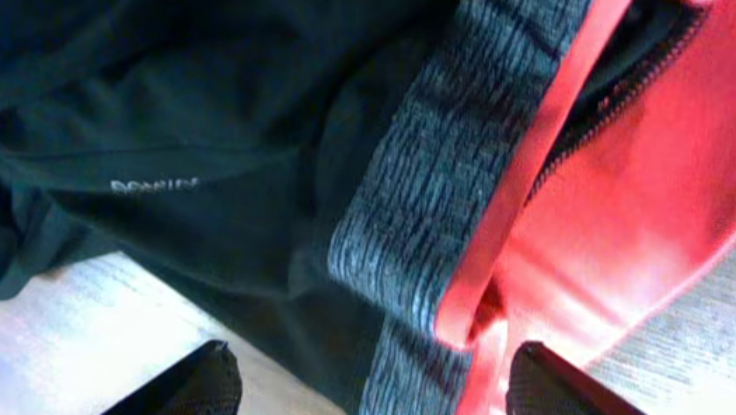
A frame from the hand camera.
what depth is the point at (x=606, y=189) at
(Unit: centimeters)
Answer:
12.9
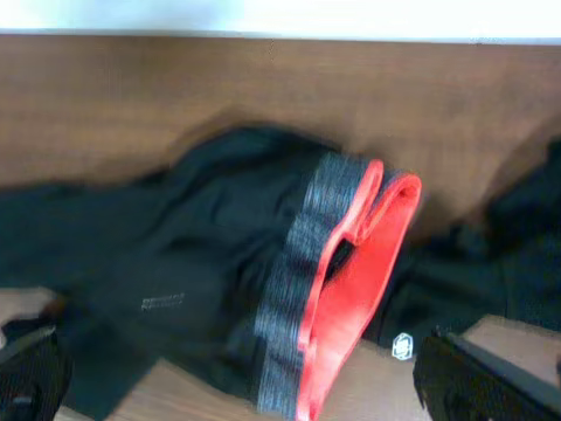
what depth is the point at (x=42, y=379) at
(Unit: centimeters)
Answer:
8.1
